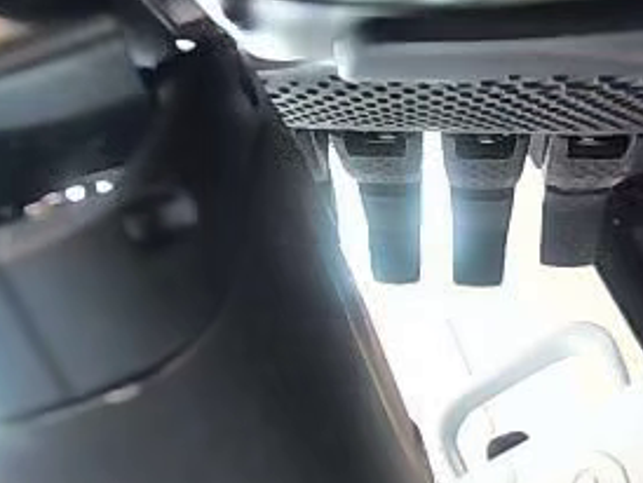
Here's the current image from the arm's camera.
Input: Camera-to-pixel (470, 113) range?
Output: 9.5 cm
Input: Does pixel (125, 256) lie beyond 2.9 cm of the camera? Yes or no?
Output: Yes
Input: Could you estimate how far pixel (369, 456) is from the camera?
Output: 6.5 cm
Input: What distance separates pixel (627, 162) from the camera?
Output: 12.9 cm
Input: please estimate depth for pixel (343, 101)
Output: 9.1 cm
